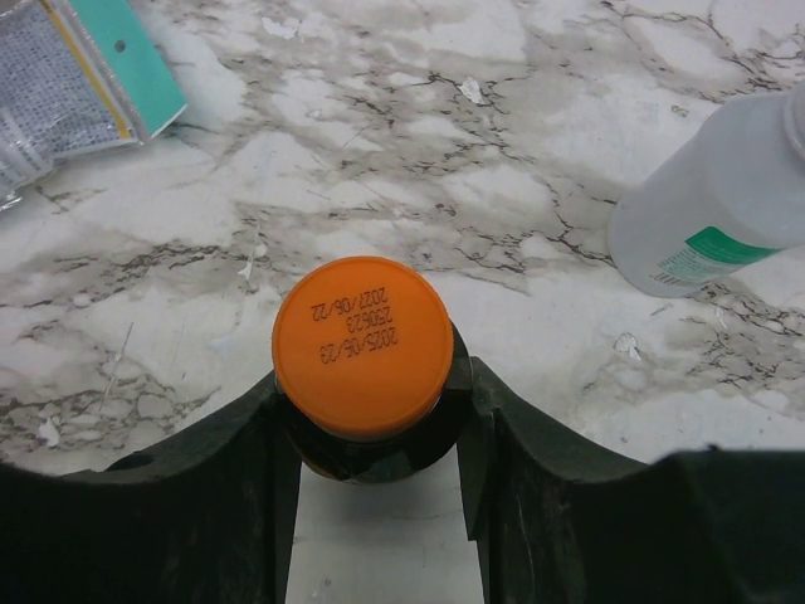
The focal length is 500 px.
object width the round orange cap: 3.3 centimetres
distance the green label at [727, 247] to the round orange cap at [362, 342]: 12.0 centimetres
nearer of the green label and the round orange cap: the round orange cap
